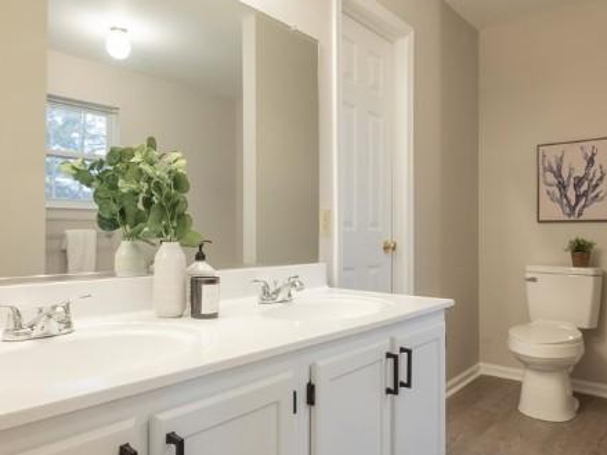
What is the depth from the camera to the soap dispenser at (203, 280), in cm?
138.2
